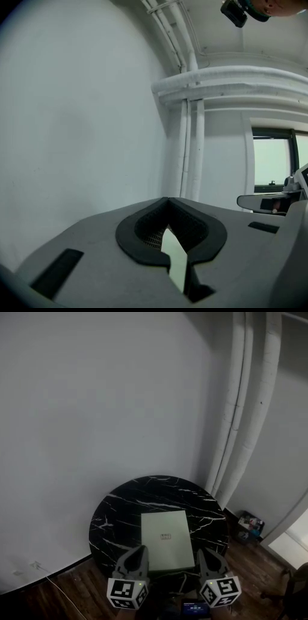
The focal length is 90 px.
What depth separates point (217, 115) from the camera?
945 mm

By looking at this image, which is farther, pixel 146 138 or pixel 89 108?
pixel 146 138

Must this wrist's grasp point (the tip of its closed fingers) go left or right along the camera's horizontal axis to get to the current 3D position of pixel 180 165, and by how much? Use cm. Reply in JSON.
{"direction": "right", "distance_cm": 24.3}

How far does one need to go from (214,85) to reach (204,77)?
17.6 cm

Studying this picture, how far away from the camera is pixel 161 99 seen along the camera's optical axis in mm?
1059

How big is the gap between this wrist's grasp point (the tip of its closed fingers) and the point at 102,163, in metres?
0.565

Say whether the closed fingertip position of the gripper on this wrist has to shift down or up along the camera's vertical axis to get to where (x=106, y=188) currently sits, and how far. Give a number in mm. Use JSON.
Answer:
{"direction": "down", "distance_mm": 174}

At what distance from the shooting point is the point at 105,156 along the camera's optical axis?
567mm

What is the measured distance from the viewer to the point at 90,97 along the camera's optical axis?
44.0cm

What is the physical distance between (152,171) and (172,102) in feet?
3.156

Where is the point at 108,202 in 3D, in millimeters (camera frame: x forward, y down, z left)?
(565, 339, 327)

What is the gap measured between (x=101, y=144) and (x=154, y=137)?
1.925 ft

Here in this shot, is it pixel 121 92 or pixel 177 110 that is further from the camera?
pixel 177 110

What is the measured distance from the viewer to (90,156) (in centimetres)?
48.6

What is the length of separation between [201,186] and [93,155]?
106.3cm

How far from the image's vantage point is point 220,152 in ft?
2.859

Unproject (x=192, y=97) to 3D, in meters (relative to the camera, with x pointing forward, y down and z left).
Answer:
(0.880, -0.658, -0.431)

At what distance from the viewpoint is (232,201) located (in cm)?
70.0

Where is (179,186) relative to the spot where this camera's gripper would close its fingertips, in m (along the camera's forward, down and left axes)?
(0.743, 0.270, -0.230)

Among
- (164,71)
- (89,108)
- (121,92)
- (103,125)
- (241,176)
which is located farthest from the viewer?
(164,71)

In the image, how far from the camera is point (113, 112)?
589mm

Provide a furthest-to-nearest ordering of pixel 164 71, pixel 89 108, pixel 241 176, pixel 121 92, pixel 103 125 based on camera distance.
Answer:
pixel 164 71, pixel 241 176, pixel 121 92, pixel 103 125, pixel 89 108

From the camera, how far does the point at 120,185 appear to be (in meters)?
0.662

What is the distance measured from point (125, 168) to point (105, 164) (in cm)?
16.6

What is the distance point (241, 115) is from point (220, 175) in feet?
2.599

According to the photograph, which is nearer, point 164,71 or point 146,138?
point 146,138

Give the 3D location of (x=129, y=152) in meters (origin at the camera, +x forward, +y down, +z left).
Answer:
(0.731, -0.007, 0.203)
